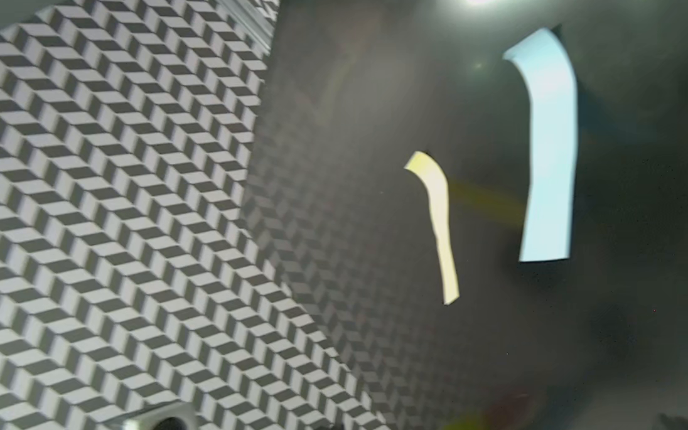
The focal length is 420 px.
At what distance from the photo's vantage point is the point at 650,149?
4.17 inches

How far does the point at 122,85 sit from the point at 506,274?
0.767 metres

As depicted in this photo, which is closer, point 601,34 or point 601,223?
point 601,34

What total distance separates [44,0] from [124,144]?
0.794ft

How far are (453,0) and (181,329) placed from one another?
28.92 inches

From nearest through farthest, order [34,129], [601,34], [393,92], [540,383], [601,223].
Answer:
[601,34]
[601,223]
[393,92]
[540,383]
[34,129]

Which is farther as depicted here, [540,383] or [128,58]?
[128,58]

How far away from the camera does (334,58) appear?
0.223 m

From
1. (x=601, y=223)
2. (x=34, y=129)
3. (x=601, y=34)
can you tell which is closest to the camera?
(x=601, y=34)

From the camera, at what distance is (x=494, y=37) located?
0.431 feet

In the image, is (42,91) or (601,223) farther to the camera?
(42,91)

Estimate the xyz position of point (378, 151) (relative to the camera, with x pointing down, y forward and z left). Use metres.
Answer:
(-0.033, 0.235, -0.021)

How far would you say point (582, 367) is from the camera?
0.613 feet

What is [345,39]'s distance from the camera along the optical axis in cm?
20.5

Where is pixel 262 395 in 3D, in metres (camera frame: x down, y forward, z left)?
(0.284, 0.790, 0.125)

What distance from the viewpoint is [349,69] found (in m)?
0.216

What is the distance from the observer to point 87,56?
2.593ft

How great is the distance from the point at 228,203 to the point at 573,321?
70.4 centimetres

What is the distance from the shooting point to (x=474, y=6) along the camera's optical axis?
132 millimetres

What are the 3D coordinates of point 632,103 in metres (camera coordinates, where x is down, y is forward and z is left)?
(-0.030, 0.104, -0.082)

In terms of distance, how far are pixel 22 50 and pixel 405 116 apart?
0.777 m

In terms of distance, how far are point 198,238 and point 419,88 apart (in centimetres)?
67.5

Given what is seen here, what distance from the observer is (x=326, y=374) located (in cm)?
81.6
